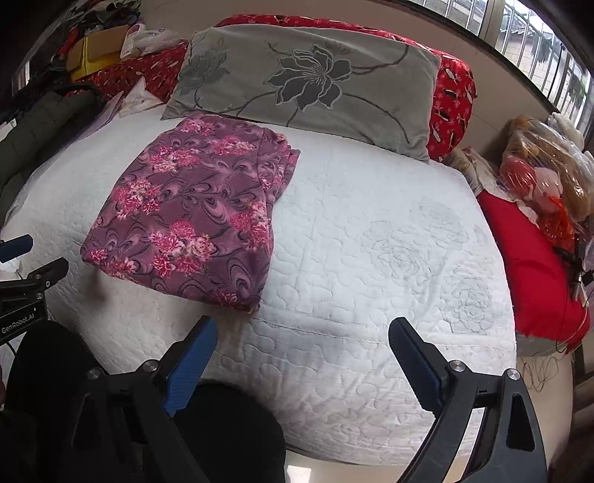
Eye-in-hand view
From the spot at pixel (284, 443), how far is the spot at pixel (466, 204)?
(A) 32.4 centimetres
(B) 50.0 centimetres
(B) 50.0 centimetres
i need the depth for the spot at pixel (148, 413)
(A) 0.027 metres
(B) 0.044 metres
(B) 0.044 metres
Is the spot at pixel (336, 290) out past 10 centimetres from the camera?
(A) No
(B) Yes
(B) Yes
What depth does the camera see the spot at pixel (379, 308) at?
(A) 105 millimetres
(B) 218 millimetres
(B) 218 millimetres
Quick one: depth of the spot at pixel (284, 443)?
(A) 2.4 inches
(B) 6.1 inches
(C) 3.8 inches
(B) 6.1 inches
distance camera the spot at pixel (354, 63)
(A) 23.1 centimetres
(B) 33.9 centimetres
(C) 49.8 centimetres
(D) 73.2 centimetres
(B) 33.9 centimetres
